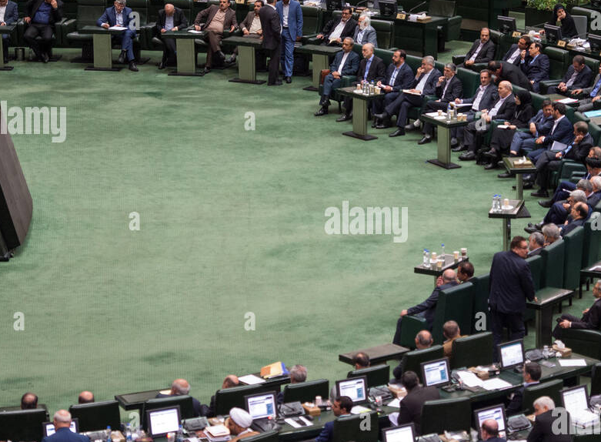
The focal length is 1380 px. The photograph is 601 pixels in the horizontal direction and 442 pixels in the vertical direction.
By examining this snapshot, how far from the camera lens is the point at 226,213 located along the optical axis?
63.8 ft

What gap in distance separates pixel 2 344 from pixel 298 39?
39.3 ft

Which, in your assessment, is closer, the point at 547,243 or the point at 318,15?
the point at 547,243

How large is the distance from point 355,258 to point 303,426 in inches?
206

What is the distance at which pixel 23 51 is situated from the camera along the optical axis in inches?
1073

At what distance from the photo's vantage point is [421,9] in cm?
2699

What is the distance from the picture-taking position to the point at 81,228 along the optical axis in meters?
19.0

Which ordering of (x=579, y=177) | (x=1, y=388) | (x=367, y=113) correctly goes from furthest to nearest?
(x=367, y=113) → (x=579, y=177) → (x=1, y=388)

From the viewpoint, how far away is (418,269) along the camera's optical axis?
53.4 feet

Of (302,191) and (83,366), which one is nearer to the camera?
(83,366)

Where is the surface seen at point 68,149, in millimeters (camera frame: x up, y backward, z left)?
(1141, -22239, 3689)

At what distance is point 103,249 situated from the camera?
18.3 meters

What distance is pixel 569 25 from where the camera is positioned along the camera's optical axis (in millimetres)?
24107

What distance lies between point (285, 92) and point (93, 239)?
7.74 meters

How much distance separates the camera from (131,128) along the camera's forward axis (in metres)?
23.2

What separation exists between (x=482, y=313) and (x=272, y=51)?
37.4 feet

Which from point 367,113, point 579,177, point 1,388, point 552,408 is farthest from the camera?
point 367,113

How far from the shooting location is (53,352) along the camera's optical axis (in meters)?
15.6

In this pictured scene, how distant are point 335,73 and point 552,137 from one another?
4.95m

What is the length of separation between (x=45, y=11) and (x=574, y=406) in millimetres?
17151

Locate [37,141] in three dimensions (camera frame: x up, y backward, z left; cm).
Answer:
(128, -2261, 424)

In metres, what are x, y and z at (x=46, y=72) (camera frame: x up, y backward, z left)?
(2.78, -26.37, 4.77)
